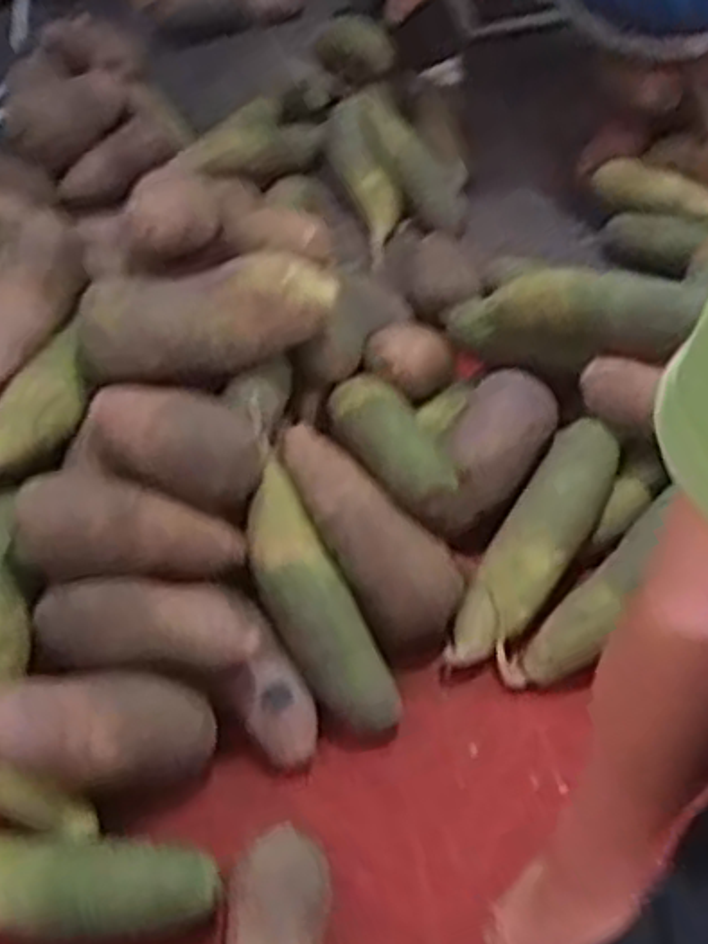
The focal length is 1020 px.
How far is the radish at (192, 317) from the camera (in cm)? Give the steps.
Edges: (78, 343), (337, 296)
Real size ≈ 19.6 cm
Size in pixels = √((337 − 78)² + (343 − 296)²) = 263 px
Depth = focal length × real size ÷ size in pixels = 1020 × 19.6 ÷ 263 = 76.0 cm
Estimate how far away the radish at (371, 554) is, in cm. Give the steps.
Edges: (299, 424), (423, 649)
Real size ≈ 18.9 cm
Size in pixels = √((423 − 299)² + (649 − 424)²) = 257 px
Depth = focal length × real size ÷ size in pixels = 1020 × 18.9 ÷ 257 = 75.0 cm
